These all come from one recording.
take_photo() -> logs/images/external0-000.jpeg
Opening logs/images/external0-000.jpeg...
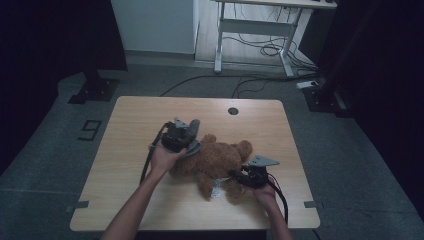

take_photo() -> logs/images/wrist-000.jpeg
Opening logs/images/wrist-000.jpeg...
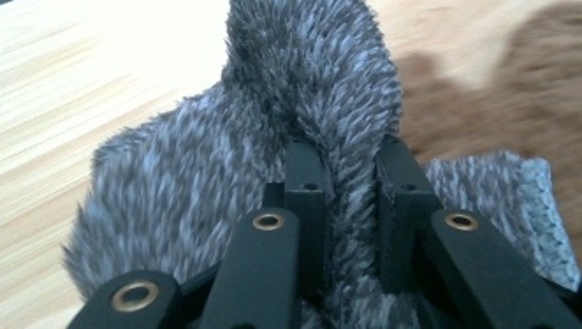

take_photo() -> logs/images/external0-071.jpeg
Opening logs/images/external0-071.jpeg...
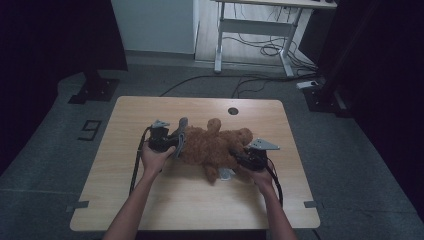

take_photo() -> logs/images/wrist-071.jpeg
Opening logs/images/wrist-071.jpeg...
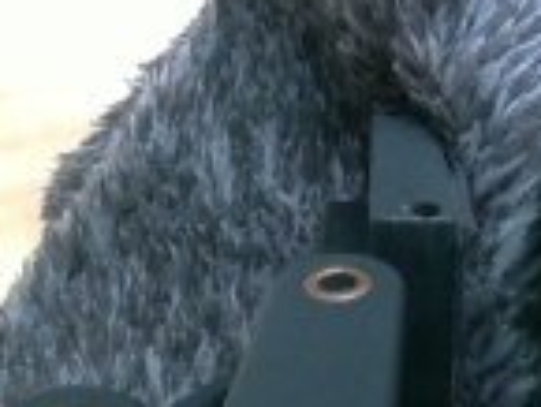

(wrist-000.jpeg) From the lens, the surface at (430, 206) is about 8.1 centimeters away.
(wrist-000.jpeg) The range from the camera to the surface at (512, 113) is 25.6 centimeters.
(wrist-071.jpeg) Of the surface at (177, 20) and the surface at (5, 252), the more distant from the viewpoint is the surface at (177, 20).
